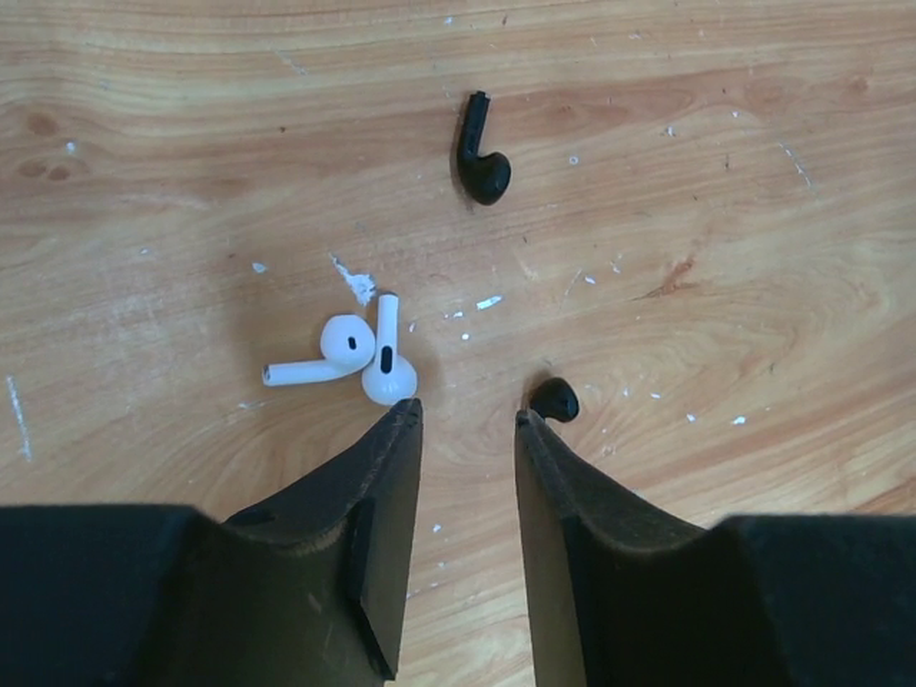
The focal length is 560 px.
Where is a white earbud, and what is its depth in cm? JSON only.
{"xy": [348, 339], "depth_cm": 16.3}
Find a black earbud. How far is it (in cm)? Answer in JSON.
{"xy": [484, 175], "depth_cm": 16.1}
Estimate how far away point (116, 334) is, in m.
0.146
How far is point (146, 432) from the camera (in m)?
0.153
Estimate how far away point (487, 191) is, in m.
0.161
